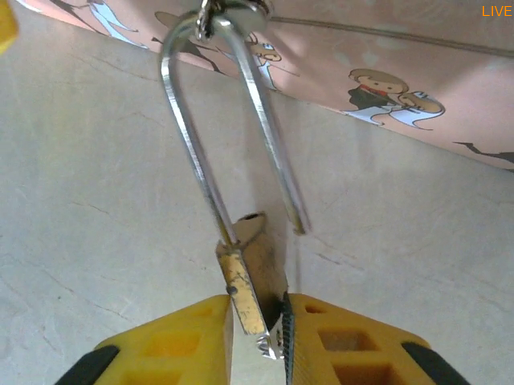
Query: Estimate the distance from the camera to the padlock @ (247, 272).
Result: 3.2 inches
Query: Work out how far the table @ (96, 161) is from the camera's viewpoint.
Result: 5.0 inches
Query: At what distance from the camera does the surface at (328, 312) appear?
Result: 3.0 inches
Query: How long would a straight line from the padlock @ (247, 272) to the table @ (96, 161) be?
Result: 3.3 inches
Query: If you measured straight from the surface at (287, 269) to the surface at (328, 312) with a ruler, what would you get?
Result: 1.4 inches
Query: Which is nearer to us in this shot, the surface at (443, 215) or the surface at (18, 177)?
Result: The surface at (443, 215)
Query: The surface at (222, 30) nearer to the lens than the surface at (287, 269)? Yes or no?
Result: Yes
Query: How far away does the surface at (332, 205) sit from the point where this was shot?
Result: 4.4 inches
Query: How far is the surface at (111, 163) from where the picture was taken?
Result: 5.0 inches
